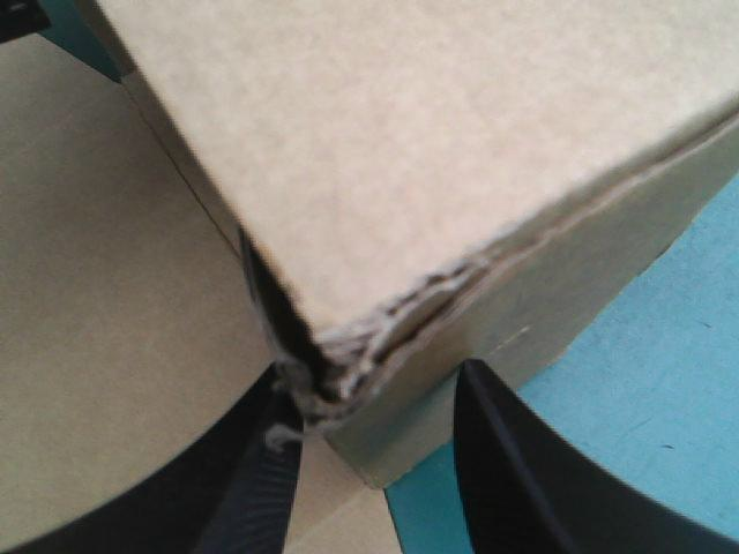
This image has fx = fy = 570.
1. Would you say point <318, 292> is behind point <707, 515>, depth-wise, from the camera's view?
no
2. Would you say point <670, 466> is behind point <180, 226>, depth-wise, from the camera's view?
no
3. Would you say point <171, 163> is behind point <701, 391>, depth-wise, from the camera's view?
yes
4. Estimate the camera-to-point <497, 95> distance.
8.2cm
